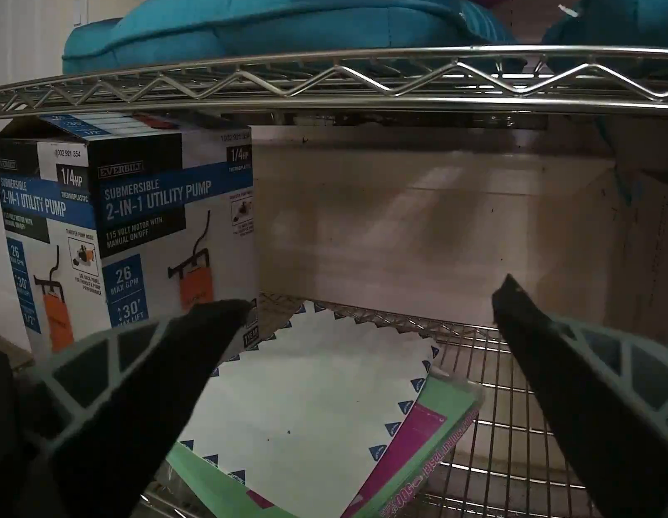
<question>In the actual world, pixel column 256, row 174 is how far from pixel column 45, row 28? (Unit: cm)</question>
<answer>82.9</answer>
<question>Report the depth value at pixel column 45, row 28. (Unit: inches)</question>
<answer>38.9</answer>
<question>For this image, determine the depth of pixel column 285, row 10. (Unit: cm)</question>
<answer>22.0</answer>
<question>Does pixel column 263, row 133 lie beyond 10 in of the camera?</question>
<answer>Yes.</answer>
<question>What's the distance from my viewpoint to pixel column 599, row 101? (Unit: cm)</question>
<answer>14.9</answer>
